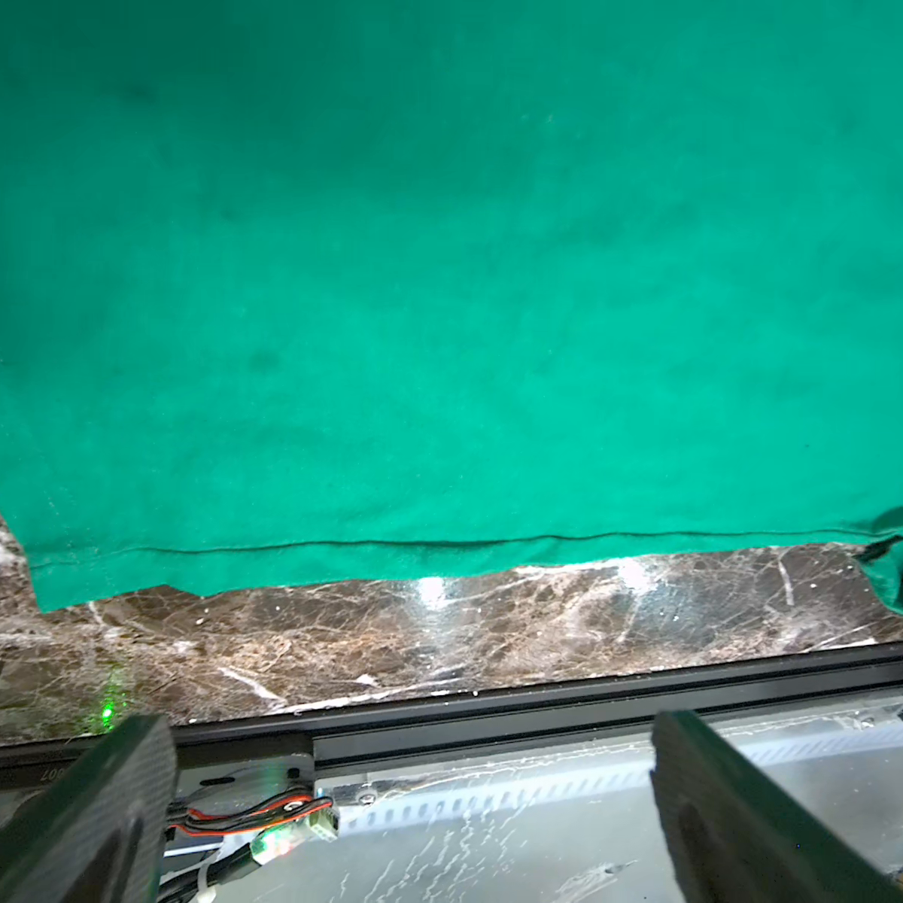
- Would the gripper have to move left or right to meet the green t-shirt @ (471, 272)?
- right
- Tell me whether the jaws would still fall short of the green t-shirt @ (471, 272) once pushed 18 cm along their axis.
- no
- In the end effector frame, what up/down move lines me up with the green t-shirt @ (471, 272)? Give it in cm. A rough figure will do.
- up: 7 cm
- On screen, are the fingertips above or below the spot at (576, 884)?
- above
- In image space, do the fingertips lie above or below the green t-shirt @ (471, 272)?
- below
